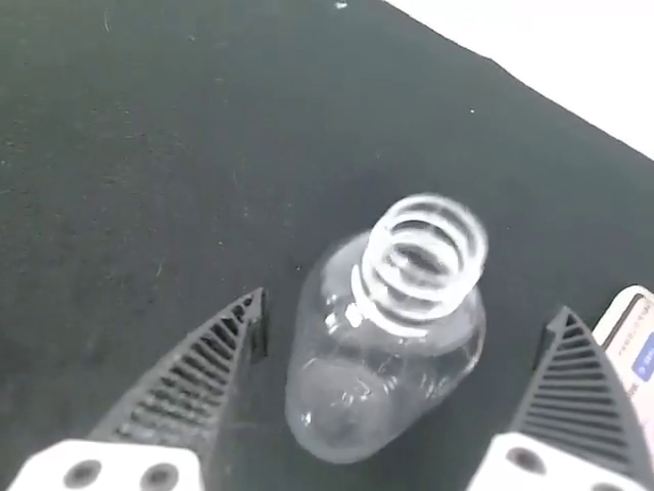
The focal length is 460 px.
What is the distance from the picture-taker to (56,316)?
177 millimetres

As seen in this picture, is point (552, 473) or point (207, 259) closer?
point (552, 473)

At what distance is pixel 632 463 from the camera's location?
75 mm

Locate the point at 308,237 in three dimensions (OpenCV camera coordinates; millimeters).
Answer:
(-6, -1, 202)

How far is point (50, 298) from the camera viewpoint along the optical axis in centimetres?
18.1

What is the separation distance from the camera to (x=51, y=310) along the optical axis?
0.584ft

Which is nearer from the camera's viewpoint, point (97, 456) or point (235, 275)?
point (97, 456)

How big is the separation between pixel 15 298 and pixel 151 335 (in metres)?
0.056

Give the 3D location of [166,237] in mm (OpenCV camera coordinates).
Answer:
(-66, -1, 198)

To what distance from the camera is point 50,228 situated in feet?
0.645

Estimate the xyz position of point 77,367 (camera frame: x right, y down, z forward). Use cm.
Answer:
(-8.8, 4.6, 16.8)

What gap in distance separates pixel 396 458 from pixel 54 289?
0.144 metres

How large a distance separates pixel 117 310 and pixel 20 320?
0.035m

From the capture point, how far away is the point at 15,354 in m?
0.168

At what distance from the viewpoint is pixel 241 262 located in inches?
7.64

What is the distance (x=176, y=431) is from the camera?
8.5 cm

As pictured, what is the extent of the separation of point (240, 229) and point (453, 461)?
0.122 meters

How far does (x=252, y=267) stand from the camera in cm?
19.3

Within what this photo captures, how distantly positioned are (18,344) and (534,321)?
0.650 ft

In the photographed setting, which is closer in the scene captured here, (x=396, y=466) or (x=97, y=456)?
(x=97, y=456)
